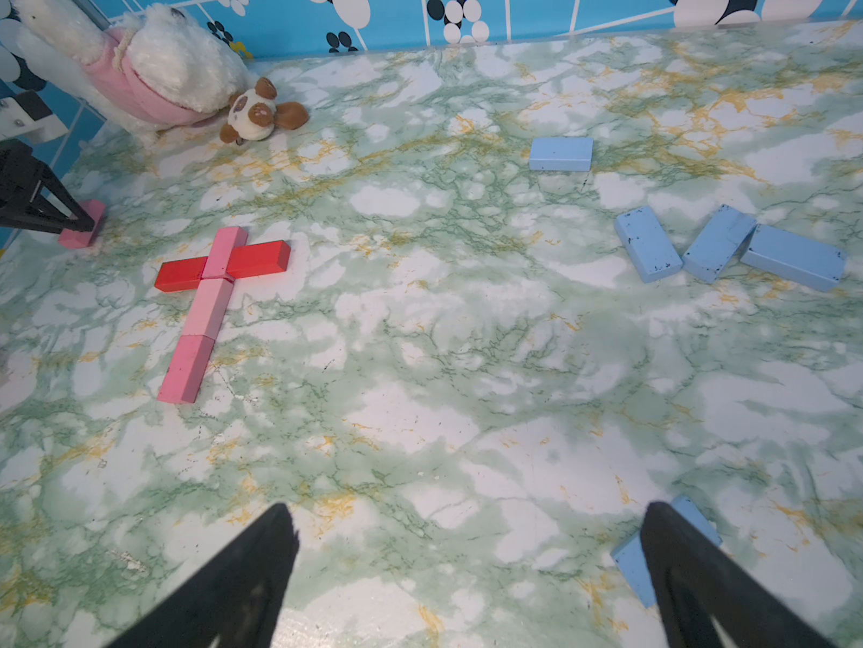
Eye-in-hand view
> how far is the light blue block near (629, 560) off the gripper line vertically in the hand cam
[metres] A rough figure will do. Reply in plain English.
Around 0.14 m down, I think.
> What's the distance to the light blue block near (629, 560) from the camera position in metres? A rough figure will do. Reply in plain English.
Its depth is about 0.23 m.
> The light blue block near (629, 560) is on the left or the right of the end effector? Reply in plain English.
The answer is right.
